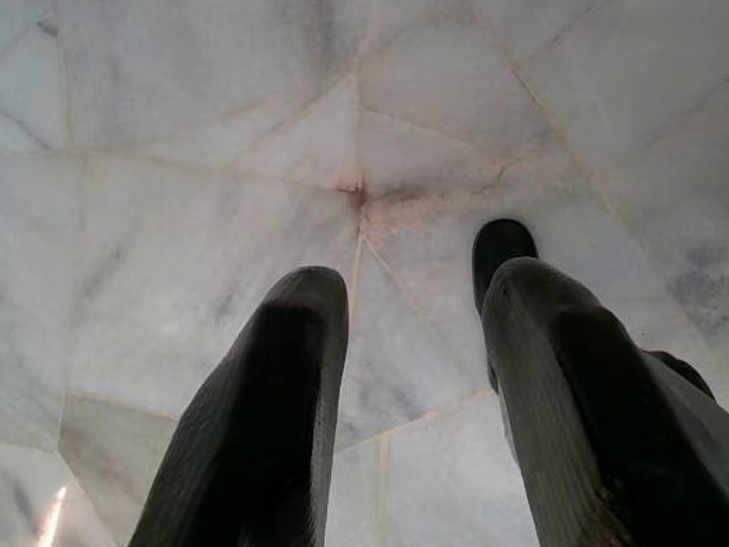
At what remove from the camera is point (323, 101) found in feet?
2.178

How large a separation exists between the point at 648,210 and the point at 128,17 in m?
0.666

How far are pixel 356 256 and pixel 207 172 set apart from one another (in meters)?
0.216

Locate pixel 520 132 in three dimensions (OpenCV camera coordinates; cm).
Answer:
(17.1, -15.6, 62.0)

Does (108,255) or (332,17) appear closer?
(332,17)

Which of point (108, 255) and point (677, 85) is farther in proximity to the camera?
point (108, 255)

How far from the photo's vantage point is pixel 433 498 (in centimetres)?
68.9

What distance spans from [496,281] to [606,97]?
1.910ft

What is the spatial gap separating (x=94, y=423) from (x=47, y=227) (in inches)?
10.87

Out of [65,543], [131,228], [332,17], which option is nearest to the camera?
[332,17]

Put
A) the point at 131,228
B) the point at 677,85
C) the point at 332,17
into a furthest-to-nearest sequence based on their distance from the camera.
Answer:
the point at 131,228
the point at 332,17
the point at 677,85

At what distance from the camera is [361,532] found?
714 millimetres

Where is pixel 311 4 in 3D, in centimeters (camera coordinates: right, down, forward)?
(-6.4, -31.6, 65.5)

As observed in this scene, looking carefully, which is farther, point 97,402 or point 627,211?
point 97,402

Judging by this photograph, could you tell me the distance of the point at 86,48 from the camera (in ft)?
2.395

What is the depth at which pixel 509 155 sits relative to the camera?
2.051 ft

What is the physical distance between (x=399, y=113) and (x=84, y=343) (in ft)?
1.705

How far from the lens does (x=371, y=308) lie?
676mm

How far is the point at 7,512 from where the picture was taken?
33.34 inches

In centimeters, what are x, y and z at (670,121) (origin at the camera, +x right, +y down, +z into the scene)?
(32.5, -16.2, 59.0)

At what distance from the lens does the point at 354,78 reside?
653 mm

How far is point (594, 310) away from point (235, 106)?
0.673m

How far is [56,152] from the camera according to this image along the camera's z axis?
75.7 centimetres
